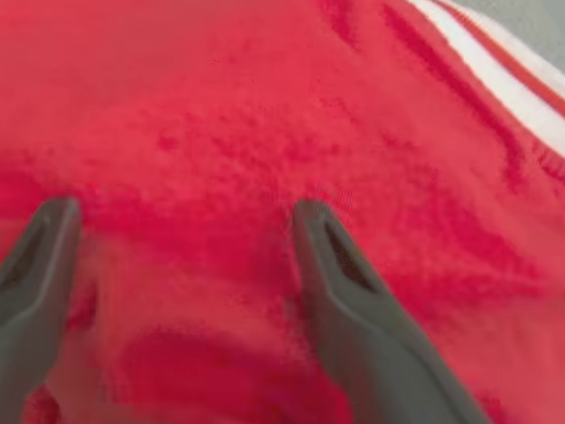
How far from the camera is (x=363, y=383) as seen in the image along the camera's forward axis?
0.077m

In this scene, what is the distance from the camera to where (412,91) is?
0.429ft

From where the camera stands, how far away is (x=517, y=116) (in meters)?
0.142

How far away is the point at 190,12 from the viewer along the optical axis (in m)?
0.127

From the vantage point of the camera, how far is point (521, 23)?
1.021ft

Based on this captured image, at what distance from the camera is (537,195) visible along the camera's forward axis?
0.444ft

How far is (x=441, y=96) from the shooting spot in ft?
0.440

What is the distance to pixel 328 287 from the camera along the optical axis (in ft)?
0.276

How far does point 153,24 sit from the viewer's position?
124 mm
